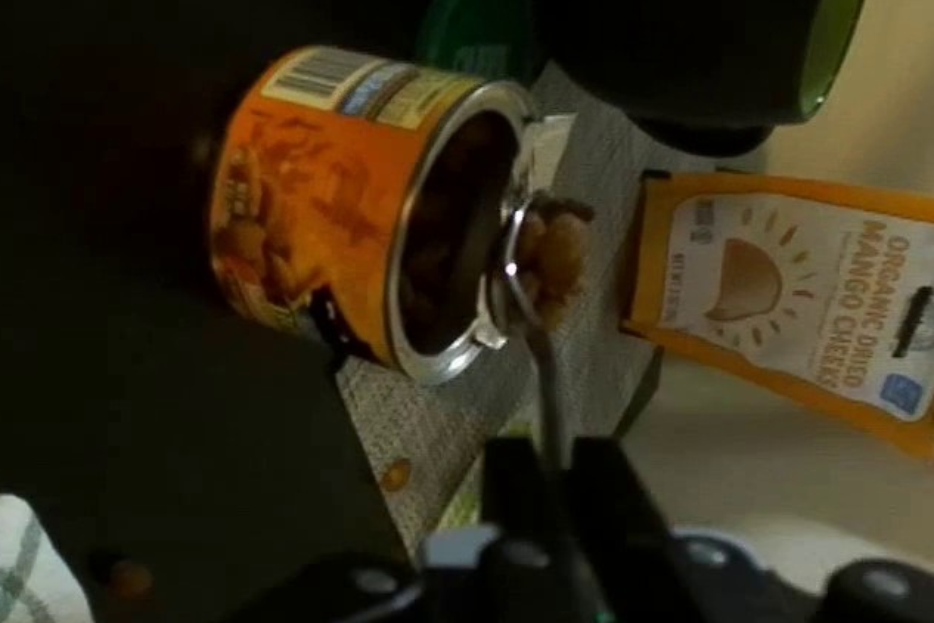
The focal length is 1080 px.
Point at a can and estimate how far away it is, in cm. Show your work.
Position in the image: (374, 155)
Endpoints: (341, 350), (397, 60)
Apparent size = sqrt((397 - 341)**2 + (350 - 60)**2) = 295 px
Actual size ~ 7.9 cm
Distance from the camera = focal length * actual size / apparent size = 1080 * 7.9 / 295 = 28.9 cm
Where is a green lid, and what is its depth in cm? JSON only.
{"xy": [478, 37], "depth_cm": 38.6}
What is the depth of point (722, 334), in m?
0.62
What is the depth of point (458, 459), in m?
0.51
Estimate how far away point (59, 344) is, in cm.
26.7
